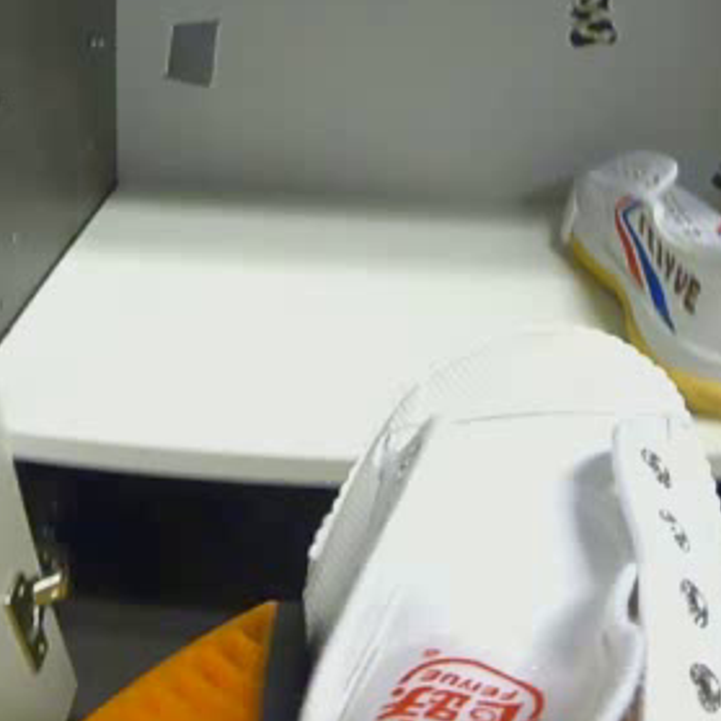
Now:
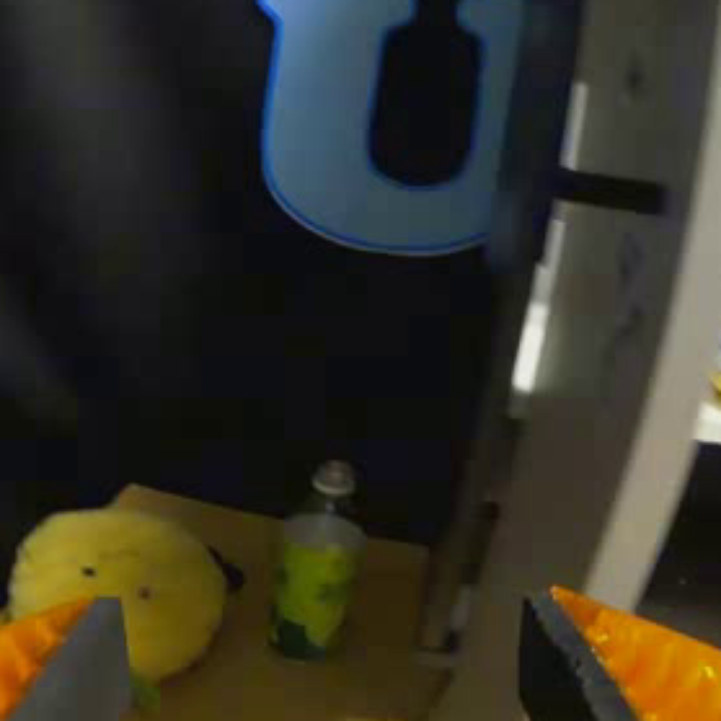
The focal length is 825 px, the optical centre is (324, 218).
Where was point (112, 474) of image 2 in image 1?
out of view
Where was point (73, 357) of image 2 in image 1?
out of view
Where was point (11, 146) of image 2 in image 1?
out of view
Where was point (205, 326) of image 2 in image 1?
out of view
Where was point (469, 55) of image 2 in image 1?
out of view
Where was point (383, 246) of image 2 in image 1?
out of view
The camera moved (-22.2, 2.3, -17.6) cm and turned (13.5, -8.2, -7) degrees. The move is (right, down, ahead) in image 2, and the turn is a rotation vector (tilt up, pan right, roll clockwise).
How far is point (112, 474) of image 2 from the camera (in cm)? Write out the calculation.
Same point in image 1: out of view, so can't triangulate
Depth ≈ 87.6 cm
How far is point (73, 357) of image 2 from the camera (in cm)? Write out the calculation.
Same point in image 1: out of view, so can't triangulate
Depth ≈ 86.9 cm
